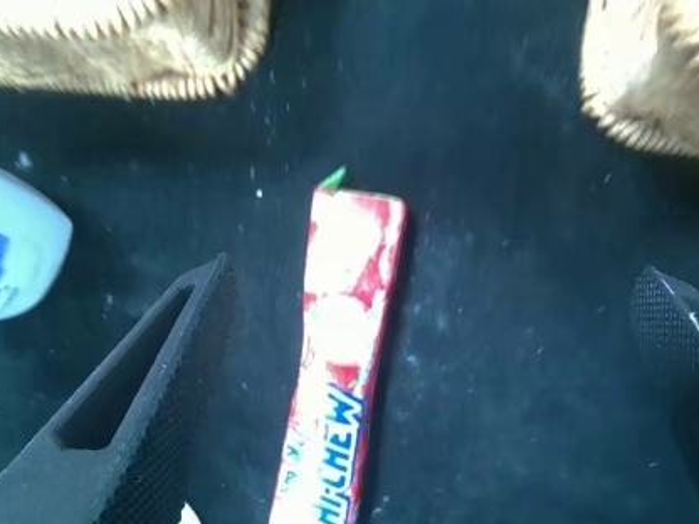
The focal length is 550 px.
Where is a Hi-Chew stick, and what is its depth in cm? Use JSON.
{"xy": [338, 373], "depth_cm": 17.5}
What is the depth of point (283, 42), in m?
0.182
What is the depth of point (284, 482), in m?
0.183
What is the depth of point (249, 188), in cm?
18.9
